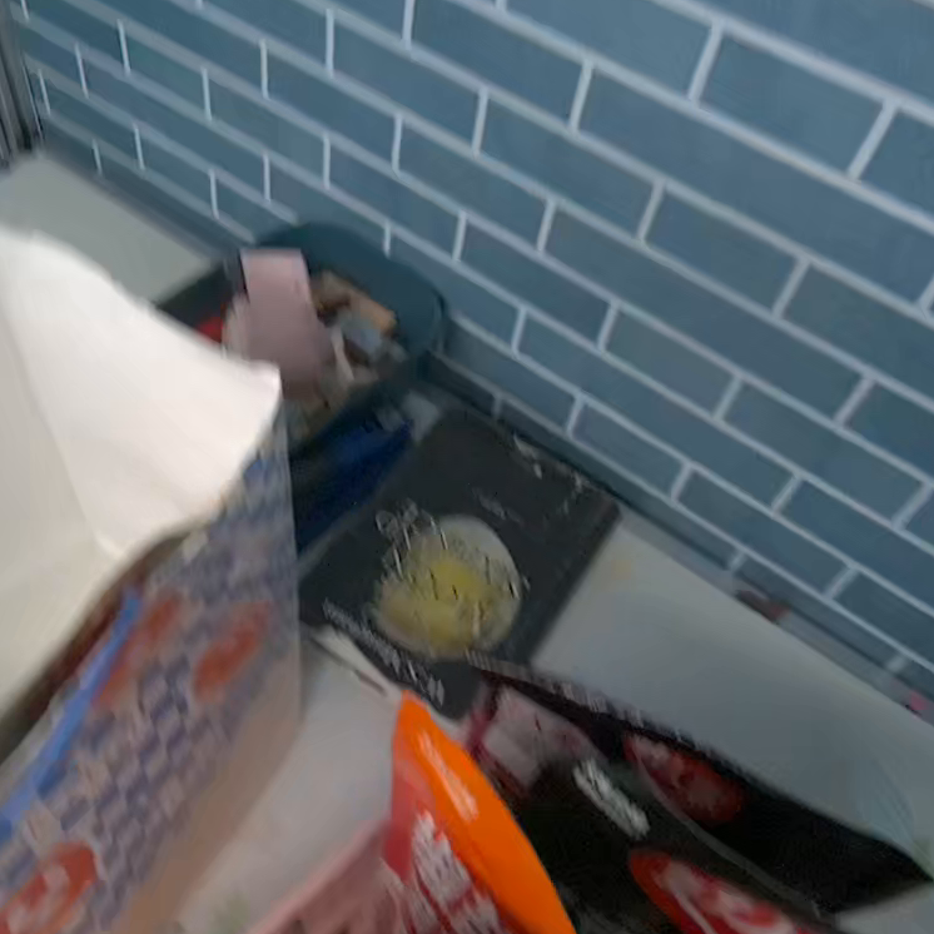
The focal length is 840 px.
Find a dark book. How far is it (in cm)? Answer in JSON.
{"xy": [446, 577], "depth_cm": 58.6}
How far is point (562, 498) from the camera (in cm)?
63.3
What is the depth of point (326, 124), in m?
0.65
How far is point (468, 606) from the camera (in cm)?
57.6
